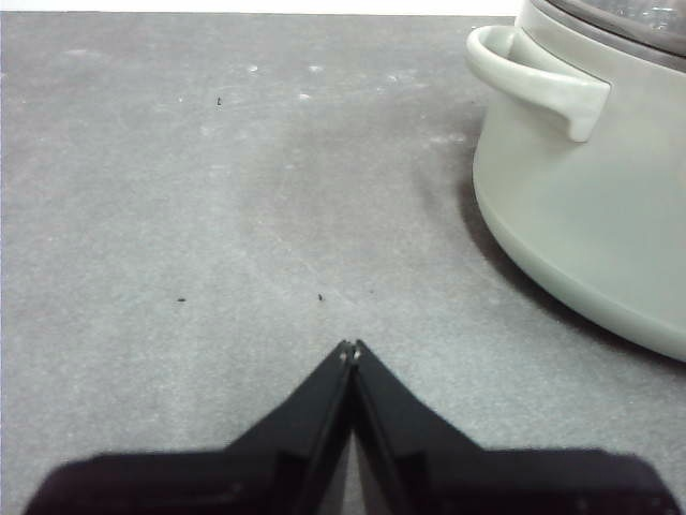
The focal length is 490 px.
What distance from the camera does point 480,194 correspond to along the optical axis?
0.28 metres

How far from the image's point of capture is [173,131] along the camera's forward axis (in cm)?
39.2

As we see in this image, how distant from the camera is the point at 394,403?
0.307 ft

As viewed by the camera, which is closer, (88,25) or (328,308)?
(328,308)

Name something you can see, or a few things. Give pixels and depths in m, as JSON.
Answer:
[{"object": "pot", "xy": [600, 182], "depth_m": 0.201}]

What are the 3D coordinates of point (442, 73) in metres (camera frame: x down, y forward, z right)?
(-0.195, 0.515, 0.096)

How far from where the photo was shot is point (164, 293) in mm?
259

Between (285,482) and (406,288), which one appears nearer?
(285,482)

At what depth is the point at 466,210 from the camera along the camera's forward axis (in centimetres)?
32.9

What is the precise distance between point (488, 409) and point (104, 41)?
0.56 meters

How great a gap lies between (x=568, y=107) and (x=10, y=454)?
25.8 centimetres

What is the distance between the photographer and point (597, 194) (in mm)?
204

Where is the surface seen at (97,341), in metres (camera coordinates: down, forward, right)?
(0.040, 0.234, -0.121)

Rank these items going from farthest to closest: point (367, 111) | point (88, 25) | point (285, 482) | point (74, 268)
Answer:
point (88, 25), point (367, 111), point (74, 268), point (285, 482)

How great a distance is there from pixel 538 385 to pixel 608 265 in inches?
2.48

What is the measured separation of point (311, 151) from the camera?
14.96 inches

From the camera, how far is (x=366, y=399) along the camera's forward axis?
0.10 meters

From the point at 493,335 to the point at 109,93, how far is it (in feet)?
1.29
